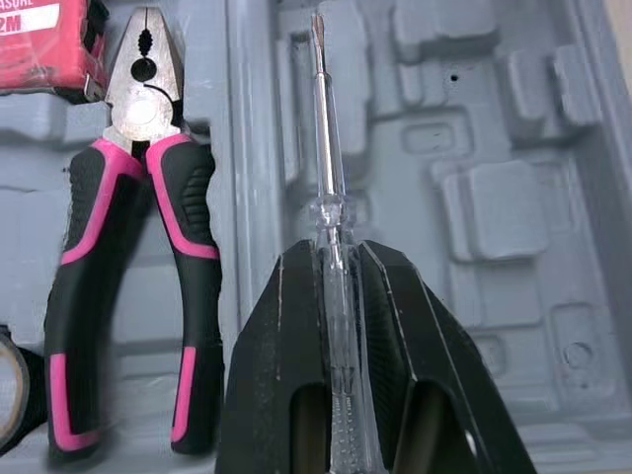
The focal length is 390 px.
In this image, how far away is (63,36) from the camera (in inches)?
5.29

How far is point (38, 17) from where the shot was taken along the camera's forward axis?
135mm

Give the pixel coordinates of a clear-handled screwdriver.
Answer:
(324, 168)

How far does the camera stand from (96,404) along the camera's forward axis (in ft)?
0.399

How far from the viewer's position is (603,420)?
0.115 meters

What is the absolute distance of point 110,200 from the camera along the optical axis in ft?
0.413

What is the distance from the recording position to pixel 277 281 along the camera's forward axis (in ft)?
0.240

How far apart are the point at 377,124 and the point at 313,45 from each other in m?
0.036

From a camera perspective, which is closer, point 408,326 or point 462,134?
point 408,326

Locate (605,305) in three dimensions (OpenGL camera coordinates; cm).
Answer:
(9.3, -2.2, -12.1)

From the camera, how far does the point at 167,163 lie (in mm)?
126

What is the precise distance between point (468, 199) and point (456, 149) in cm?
2.1

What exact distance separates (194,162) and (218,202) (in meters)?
0.016

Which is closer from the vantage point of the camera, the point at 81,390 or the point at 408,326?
the point at 408,326

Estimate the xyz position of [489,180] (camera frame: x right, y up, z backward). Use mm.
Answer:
(59, 20, -130)

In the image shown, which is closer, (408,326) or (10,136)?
(408,326)

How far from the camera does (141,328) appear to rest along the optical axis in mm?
134

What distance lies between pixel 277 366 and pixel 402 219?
0.286 feet
